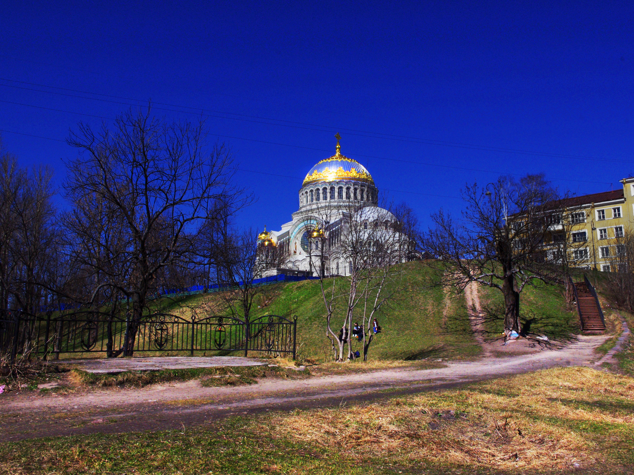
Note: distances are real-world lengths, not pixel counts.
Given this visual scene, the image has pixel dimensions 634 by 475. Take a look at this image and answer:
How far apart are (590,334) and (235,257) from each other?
17.4 meters

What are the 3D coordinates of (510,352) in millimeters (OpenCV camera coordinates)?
(7606, 4526, 19276)

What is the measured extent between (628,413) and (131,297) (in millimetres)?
12018

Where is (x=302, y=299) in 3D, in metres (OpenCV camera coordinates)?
(-0.93, 4.07, 32.49)

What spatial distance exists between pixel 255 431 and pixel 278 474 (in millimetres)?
1257

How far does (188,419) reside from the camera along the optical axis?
215 inches

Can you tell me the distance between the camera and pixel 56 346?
1147 centimetres

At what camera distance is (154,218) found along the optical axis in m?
13.1

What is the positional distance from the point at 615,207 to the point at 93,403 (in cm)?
5383

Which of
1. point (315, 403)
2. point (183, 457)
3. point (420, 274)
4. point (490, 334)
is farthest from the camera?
point (420, 274)

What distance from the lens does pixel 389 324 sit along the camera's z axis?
26302mm

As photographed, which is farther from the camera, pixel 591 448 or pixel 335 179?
pixel 335 179

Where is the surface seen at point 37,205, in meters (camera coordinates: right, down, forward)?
(-13.66, -1.59, 24.31)

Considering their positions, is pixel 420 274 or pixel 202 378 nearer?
pixel 202 378

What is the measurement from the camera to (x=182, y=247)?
14.0m

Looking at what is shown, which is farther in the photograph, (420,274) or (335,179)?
(335,179)

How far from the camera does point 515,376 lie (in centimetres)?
1101

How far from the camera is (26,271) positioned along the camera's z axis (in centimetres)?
2471

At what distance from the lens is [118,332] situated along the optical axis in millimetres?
26132

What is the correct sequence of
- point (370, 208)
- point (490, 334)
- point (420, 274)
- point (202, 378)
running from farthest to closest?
point (370, 208)
point (420, 274)
point (490, 334)
point (202, 378)

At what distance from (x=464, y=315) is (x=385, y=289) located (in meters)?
4.96

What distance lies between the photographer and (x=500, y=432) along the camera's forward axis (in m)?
4.97

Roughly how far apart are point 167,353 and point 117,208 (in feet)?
20.9
